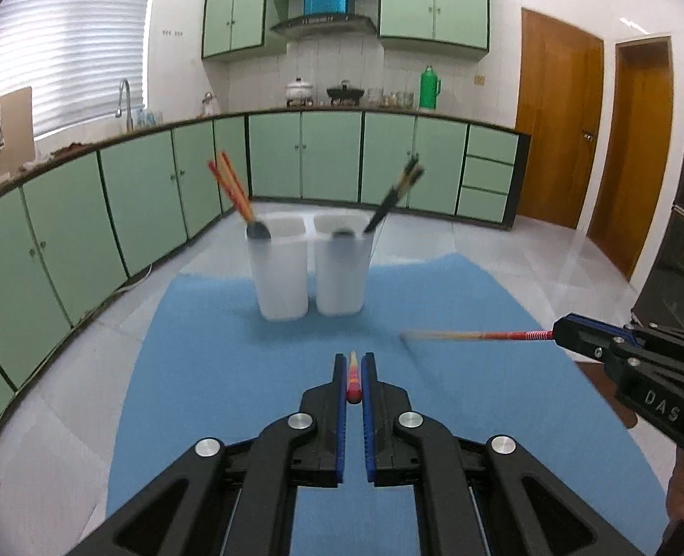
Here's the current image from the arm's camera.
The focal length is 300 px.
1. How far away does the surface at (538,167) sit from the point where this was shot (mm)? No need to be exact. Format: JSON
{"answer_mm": 2116}
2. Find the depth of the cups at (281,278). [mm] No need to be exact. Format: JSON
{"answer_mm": 346}
